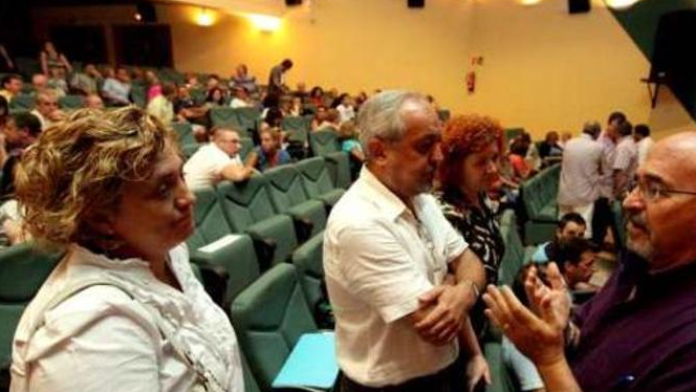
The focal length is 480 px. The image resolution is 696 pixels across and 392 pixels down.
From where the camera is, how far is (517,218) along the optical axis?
15.0 ft

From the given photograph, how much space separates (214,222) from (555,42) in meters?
8.66

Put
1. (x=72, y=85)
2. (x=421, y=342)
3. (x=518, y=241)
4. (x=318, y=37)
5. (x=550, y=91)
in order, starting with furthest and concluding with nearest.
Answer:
(x=318, y=37) > (x=550, y=91) > (x=72, y=85) > (x=518, y=241) > (x=421, y=342)

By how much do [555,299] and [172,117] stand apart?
652 cm

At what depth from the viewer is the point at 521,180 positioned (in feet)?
18.7

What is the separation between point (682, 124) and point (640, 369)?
361 inches

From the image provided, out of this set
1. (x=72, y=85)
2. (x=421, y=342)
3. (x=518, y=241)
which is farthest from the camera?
(x=72, y=85)

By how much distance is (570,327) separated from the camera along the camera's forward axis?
3.92 ft

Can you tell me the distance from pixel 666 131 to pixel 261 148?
723 centimetres

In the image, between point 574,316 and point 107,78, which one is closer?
point 574,316

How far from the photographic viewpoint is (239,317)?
1.65m

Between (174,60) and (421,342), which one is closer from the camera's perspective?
(421,342)

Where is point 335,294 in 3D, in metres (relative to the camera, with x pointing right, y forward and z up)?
(-0.03, 1.29, -0.26)

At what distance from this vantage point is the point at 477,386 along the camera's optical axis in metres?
1.41

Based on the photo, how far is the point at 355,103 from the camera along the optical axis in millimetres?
9786

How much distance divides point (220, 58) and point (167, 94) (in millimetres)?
5130

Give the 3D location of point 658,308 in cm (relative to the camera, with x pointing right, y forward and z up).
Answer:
(62, 91, -22)

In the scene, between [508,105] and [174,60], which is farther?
[174,60]

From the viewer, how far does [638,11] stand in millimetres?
8390

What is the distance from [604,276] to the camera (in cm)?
418

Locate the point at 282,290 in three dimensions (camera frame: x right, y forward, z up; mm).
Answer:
(-256, 1922, -377)

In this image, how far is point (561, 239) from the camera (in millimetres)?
2714

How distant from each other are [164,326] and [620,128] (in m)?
5.71
